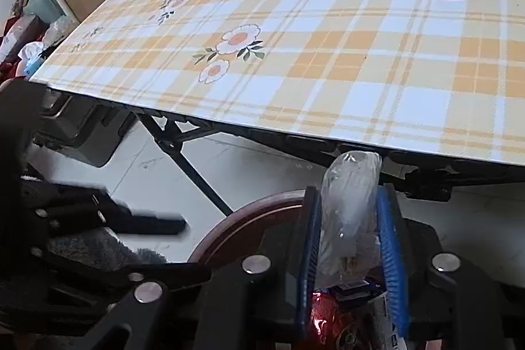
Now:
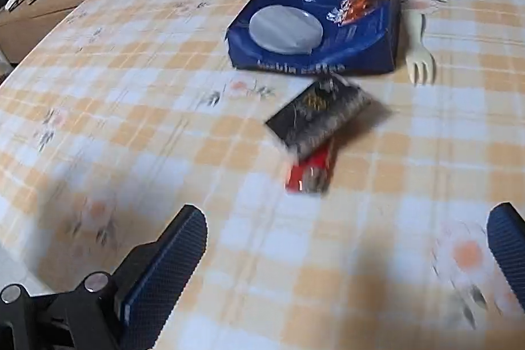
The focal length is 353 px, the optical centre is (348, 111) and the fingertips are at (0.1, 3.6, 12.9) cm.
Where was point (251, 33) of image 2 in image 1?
out of view
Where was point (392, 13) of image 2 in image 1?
out of view
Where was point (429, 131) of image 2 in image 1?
out of view
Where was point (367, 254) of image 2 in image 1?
[515, 29]
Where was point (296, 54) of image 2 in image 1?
out of view
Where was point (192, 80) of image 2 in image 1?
out of view
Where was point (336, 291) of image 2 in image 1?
[496, 50]
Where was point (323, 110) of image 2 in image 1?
out of view
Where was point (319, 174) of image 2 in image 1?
out of view
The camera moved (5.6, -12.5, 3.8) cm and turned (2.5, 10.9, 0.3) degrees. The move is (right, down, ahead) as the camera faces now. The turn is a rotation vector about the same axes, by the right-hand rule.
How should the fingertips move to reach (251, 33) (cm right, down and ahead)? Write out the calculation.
Same point in image 1: out of view, so can't triangulate
Estimated depth ≈ 29.1 cm
Right of the camera ≈ -8.3 cm
Down from the camera ≈ -6.7 cm
Offset = (right, down, depth) - fingertips = (-8.3, -6.7, 29.1) - (0.1, 3.6, 12.9) = (-8.4, -10.3, 16.2) cm
Between the fingers? no
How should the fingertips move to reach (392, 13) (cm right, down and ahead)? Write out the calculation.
Same point in image 1: out of view, so can't triangulate
Estimated depth ≈ 30.1 cm
Right of the camera ≈ 3.9 cm
Down from the camera ≈ -8.6 cm
Offset = (right, down, depth) - fingertips = (3.9, -8.6, 30.1) - (0.1, 3.6, 12.9) = (3.8, -12.2, 17.2) cm
Between the fingers? no
